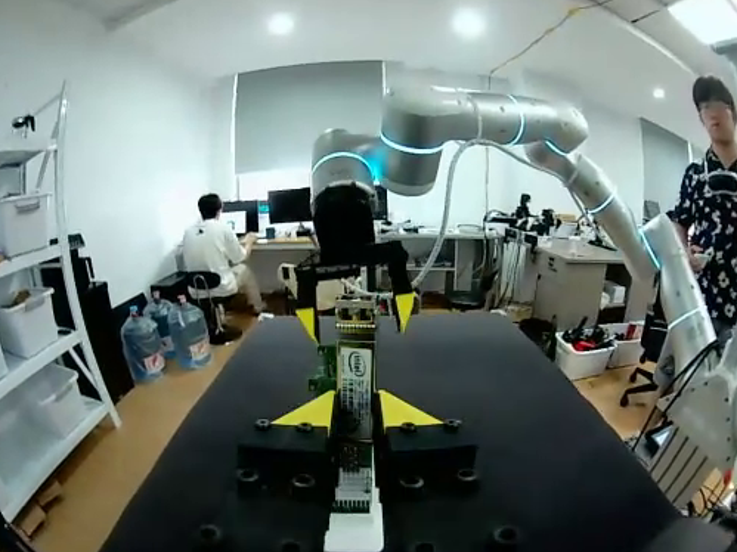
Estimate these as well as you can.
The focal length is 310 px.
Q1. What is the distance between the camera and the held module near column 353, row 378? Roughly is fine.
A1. Depth: 10cm.

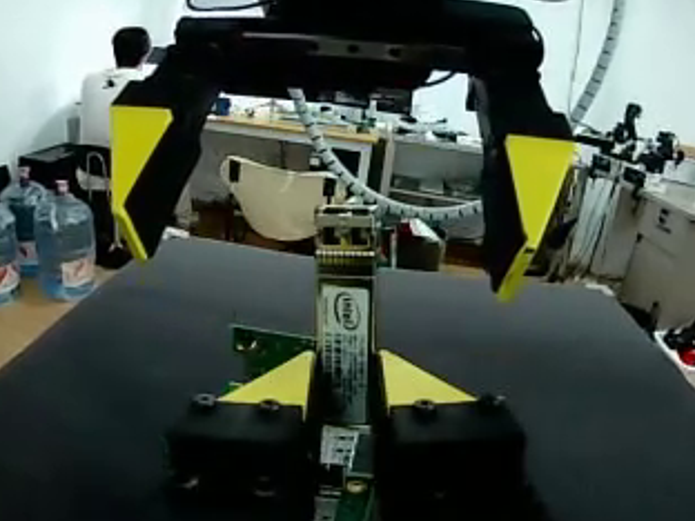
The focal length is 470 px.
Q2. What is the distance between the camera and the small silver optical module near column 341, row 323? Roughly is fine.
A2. Depth: 11cm.

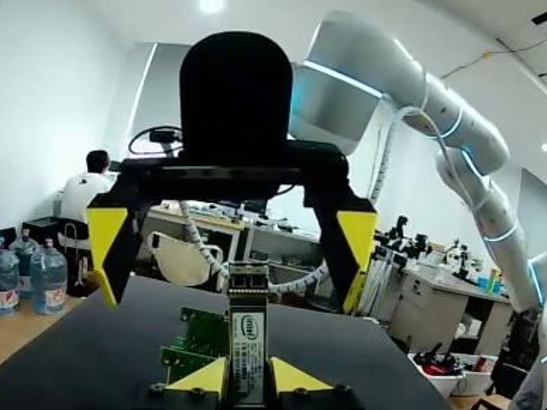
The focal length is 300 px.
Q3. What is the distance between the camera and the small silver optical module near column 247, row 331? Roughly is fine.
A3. Depth: 10cm.

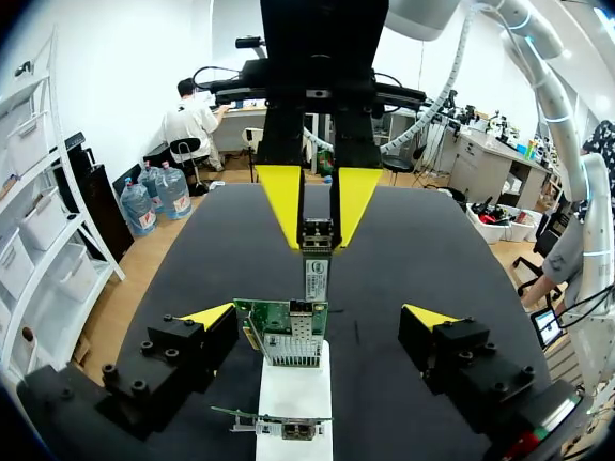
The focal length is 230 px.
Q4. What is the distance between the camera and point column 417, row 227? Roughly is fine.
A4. Depth: 45cm.

